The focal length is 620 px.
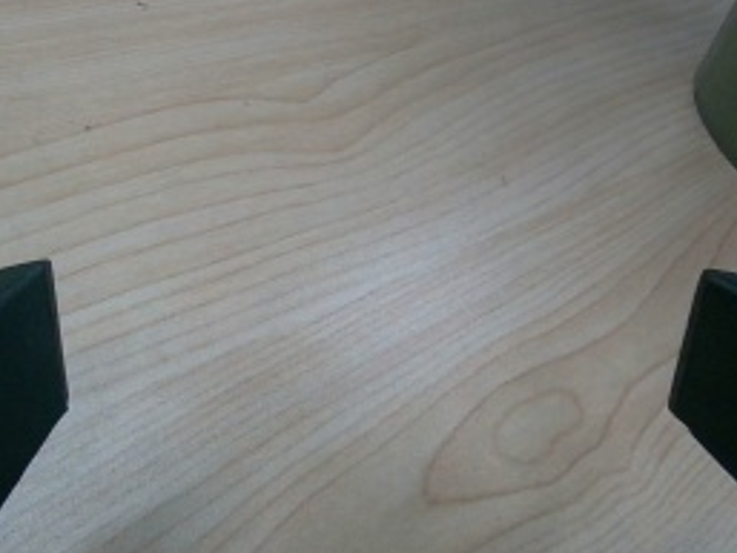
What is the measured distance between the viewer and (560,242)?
0.179 metres

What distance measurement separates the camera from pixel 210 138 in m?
0.178

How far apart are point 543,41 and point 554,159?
0.241 feet

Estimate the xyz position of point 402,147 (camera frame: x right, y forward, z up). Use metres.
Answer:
(0.010, 0.192, 0.039)

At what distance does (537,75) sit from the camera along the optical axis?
0.765 feet

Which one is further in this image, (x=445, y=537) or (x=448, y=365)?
(x=448, y=365)

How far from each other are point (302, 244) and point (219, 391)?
0.046 metres

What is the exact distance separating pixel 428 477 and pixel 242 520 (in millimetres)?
38

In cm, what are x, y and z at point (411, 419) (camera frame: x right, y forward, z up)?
(0.9, 13.5, -3.1)

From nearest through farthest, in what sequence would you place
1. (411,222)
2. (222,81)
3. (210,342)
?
(210,342) < (411,222) < (222,81)

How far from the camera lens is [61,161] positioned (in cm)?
16.1

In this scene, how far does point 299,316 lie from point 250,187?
0.044 meters

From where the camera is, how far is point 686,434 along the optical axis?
146mm

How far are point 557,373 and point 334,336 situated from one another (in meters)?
0.053

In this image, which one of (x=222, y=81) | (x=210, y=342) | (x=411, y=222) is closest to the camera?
(x=210, y=342)

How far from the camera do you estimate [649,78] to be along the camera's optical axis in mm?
246

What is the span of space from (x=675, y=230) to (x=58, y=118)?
0.600 ft

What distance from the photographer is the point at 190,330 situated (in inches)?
5.40

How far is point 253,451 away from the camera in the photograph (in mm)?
123

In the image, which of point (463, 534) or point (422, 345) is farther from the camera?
point (422, 345)

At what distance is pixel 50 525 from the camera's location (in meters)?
0.107

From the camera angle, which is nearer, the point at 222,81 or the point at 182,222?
the point at 182,222

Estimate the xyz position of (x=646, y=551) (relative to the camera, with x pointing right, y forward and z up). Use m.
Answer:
(0.054, 0.127, -0.054)
